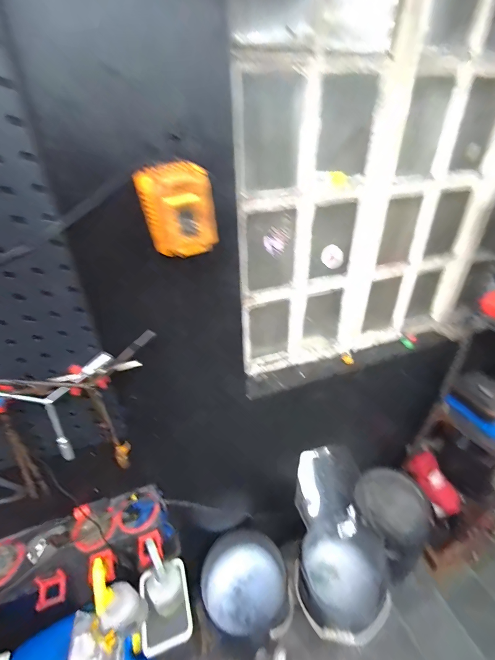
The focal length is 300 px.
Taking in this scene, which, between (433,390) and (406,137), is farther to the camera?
(433,390)

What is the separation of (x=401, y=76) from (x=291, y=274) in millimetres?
447

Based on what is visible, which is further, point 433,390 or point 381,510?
point 381,510

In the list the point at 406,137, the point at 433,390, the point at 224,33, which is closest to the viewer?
the point at 224,33

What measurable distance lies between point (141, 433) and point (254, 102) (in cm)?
77.6

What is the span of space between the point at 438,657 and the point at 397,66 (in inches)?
71.36

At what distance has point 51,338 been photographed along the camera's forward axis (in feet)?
1.764

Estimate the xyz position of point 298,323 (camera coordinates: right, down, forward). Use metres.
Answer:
(0.145, -0.018, 0.876)

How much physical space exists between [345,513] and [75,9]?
1.362 metres

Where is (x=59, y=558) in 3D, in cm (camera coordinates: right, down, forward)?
(-44.6, 54.1, 72.2)

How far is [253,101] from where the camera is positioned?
570mm

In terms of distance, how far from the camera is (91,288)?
20.84 inches

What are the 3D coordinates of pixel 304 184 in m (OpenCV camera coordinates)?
(0.131, -0.333, 0.699)

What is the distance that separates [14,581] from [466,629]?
5.091ft

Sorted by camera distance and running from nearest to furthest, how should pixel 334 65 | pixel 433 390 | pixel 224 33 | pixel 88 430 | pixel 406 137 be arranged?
1. pixel 224 33
2. pixel 334 65
3. pixel 88 430
4. pixel 406 137
5. pixel 433 390

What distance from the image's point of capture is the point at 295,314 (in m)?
0.856

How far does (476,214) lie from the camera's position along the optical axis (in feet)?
2.888

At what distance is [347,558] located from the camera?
113.9 cm

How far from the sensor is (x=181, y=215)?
0.431 m

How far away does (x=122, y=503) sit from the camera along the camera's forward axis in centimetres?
82.4

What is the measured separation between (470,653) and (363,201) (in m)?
1.620

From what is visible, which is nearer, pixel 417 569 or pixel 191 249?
pixel 191 249

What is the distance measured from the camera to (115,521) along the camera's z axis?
775 mm
